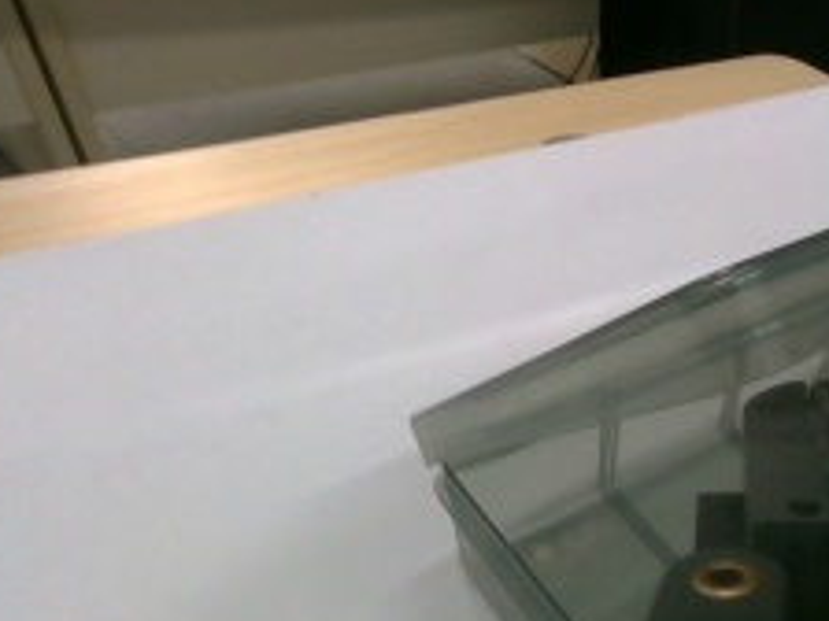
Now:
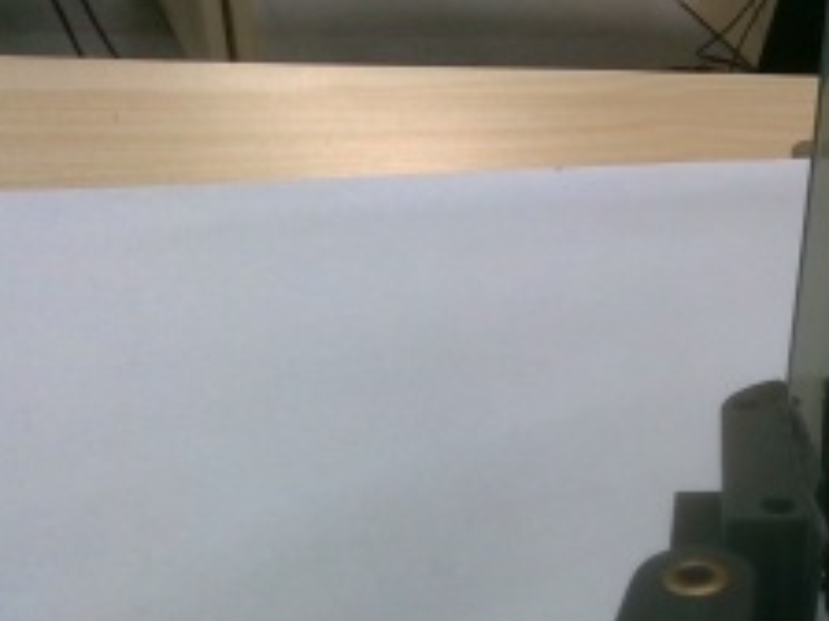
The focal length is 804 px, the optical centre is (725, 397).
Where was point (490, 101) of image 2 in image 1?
[271, 161]
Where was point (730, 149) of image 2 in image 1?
[486, 157]
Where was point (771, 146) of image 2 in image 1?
[521, 144]
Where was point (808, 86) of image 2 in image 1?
[572, 94]
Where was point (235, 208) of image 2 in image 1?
[45, 267]
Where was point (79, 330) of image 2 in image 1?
out of view
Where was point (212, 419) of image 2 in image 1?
[42, 399]
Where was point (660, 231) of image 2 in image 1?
[401, 221]
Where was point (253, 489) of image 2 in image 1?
[77, 434]
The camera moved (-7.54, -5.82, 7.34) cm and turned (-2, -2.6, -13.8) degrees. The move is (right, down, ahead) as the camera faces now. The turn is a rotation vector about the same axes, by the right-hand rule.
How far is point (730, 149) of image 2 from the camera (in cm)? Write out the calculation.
Match in image 1: (486, 157)
Lens distortion: small
With the camera's turn undone = (486, 157) rotated by (2, 2.6, 13.8) degrees = (589, 83)
Parallax in x = 589 - 730 = -141 px
Pixels from centre = 589 - 725 = -136 px
Depth = (focal length * move right - pixels from centre * move ahead) / parallax = (804 * (-7.54) - (-136) * 7.34) / (-141) = (-6062.16 - (-998.24)) / (-141) = -5063.92 / (-141) = 35.9 cm
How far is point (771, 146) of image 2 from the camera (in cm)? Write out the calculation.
Match in image 1: (521, 144)
Lens distortion: small
With the camera's turn undone = (521, 144) rotated by (2, 2.6, 13.8) degrees = (626, 78)
Parallax in x = 626 - 771 = -145 px
Pixels from centre = 626 - 725 = -99 px
Depth = (focal length * move right - pixels from centre * move ahead) / parallax = (804 * (-7.54) - (-99) * 7.34) / (-145) = (-6062.16 - (-726.66)) / (-145) = -5335.5 / (-145) = 36.8 cm
